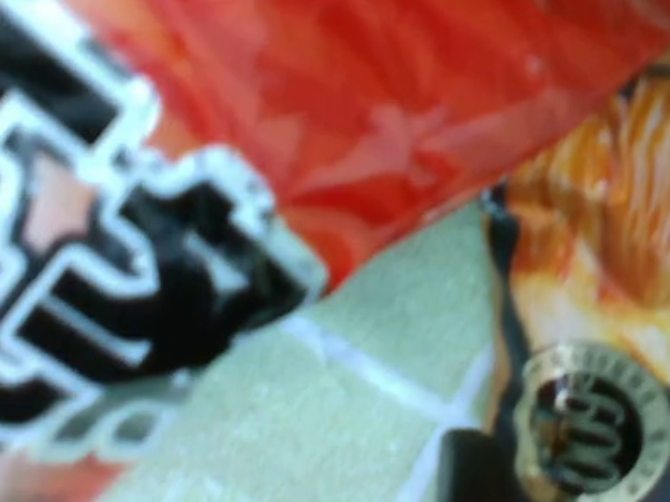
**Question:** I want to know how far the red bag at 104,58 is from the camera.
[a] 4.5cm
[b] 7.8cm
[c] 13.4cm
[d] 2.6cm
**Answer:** [b] 7.8cm

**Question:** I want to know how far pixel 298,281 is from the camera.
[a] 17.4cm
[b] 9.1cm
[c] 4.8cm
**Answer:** [b] 9.1cm

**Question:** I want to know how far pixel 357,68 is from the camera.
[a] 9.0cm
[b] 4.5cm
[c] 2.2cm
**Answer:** [a] 9.0cm

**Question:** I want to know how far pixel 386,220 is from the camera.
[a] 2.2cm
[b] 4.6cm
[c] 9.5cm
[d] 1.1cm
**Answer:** [c] 9.5cm

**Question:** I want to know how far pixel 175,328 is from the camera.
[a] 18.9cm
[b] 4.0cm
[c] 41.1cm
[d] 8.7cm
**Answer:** [d] 8.7cm

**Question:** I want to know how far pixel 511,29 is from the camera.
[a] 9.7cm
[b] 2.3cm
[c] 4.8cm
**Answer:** [a] 9.7cm

